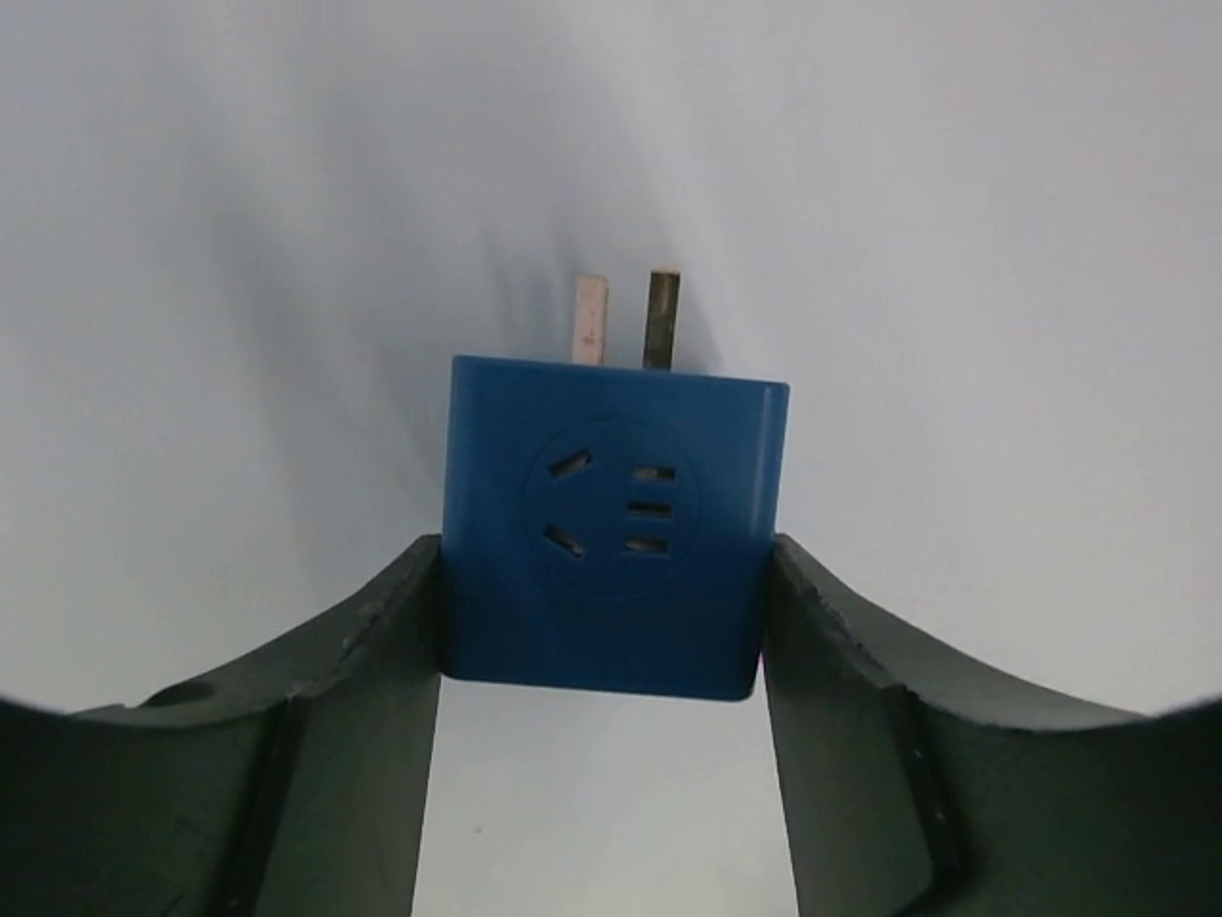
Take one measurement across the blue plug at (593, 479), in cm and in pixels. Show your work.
True size ≈ 5.8 cm
Opposite edges: (448, 468), (775, 493)
Size in pixels = √((775 − 448)² + (493 − 468)²) = 328 px
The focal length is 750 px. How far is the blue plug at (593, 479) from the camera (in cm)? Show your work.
Depth = focal length × true size ÷ size in pixels = 750 × 5.8 ÷ 328 = 13.3 cm
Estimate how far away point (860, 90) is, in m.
0.19
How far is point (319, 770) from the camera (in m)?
0.08
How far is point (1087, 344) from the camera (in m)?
0.20
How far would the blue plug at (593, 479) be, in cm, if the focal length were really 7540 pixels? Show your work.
Depth = focal length × true size ÷ size in pixels = 7540 × 5.8 ÷ 328 = 133.3 cm
